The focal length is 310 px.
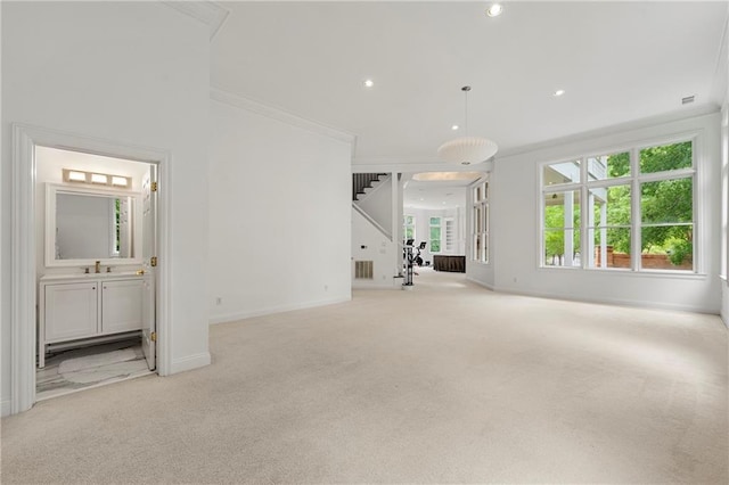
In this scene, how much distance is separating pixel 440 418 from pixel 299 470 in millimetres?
1003

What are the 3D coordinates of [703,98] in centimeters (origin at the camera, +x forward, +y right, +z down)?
(497, 540, -230)

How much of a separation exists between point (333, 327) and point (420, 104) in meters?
3.89

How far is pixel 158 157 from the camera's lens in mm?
2854

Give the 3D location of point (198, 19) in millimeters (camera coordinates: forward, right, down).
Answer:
(3096, -1644, -2210)

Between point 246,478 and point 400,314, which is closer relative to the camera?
point 246,478

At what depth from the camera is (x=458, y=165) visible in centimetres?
859

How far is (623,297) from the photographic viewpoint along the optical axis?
626 centimetres

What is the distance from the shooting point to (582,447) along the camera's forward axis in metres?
1.84

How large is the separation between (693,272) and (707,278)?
212mm

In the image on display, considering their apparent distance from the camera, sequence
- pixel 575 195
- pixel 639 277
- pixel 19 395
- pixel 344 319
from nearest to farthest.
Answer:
pixel 19 395 < pixel 344 319 < pixel 639 277 < pixel 575 195

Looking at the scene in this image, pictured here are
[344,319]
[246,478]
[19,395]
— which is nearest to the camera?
[246,478]

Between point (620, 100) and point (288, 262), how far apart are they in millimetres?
6155

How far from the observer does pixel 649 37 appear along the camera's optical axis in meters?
3.48

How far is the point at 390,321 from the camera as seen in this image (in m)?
4.92

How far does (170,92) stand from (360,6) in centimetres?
200

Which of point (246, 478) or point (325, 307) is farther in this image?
point (325, 307)

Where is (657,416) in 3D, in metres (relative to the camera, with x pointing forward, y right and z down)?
(2.19, 2.06, 1.22)

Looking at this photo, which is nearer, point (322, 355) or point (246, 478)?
point (246, 478)

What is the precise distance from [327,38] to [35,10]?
2411mm

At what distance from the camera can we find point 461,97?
4.99 m

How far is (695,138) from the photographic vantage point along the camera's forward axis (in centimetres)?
556

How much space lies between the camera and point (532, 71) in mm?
4172
